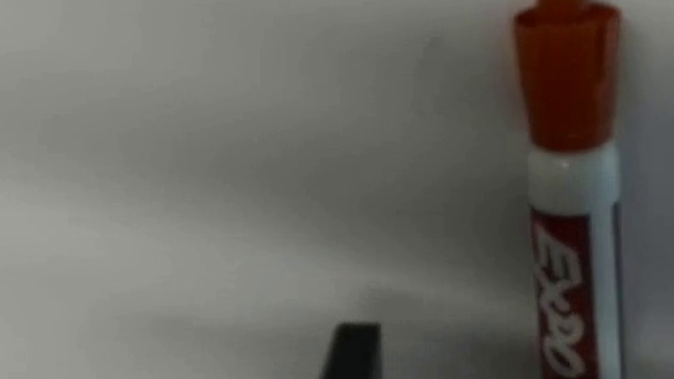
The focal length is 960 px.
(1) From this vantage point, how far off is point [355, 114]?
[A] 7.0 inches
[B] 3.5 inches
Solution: [A]
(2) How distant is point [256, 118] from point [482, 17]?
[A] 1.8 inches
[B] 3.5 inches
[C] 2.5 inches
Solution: [A]
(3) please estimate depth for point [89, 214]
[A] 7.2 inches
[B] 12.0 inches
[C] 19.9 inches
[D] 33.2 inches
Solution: [A]
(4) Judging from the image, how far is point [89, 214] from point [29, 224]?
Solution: 0.4 inches
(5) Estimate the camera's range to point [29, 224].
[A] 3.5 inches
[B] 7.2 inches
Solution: [B]
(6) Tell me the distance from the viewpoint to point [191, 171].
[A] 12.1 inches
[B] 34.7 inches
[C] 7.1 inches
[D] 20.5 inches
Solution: [C]
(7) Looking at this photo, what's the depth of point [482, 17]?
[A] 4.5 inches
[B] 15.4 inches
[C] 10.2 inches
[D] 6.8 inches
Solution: [D]
